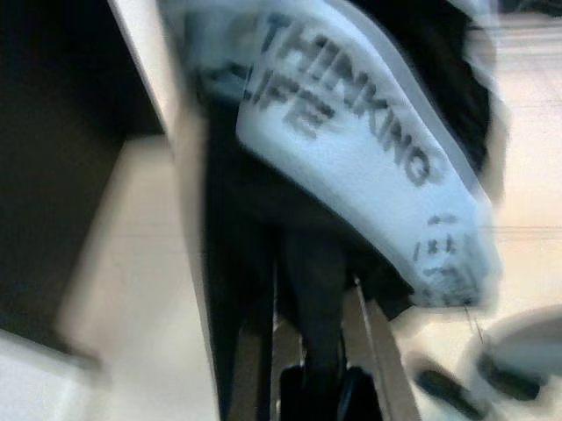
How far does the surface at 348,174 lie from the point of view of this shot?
The camera is 8.5 centimeters from the surface at 348,174.

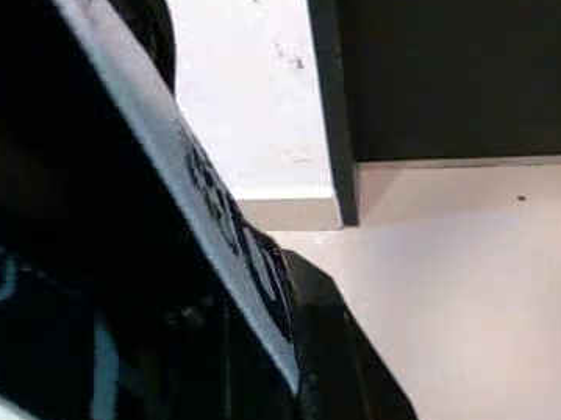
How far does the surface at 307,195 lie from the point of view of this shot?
The camera is 98.3 centimeters from the surface at 307,195.

